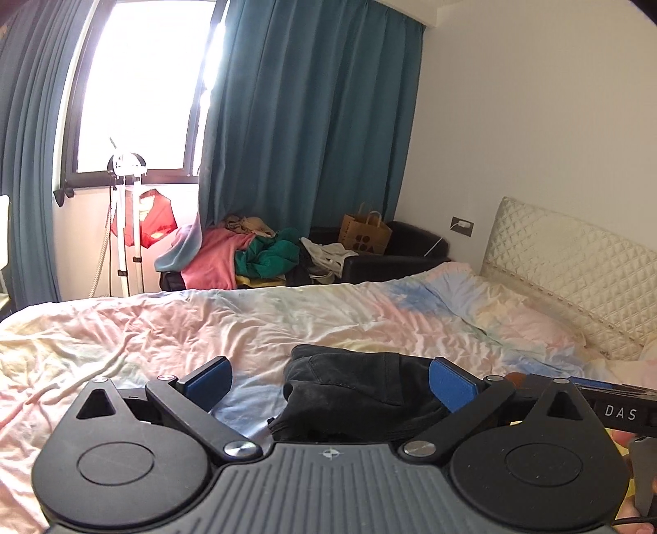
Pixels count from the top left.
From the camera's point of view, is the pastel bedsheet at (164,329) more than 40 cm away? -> Yes
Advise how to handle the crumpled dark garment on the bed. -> Pinch a loose fold of the fabric and lift it slowly so that it doesn't drag the bedding along.
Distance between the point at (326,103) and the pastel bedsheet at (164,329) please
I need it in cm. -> 164
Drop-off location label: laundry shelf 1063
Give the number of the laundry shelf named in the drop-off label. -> The drop-off label gives laundry shelf number 1063.
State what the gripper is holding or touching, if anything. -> Nothing that can be clearly seen
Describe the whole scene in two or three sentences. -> A bedroom is seen from behind a dark gripper, with a bed covered in pastel, multicoloured bedding and a quilted cream headboard on the right. A crumpled dark garment lies on the bed, and beyond it a pile of colourful clothes and a brown paper bag sit on dark seating. Blue-green curtains hang beside a bright window, with a white upright appliance standing below it.
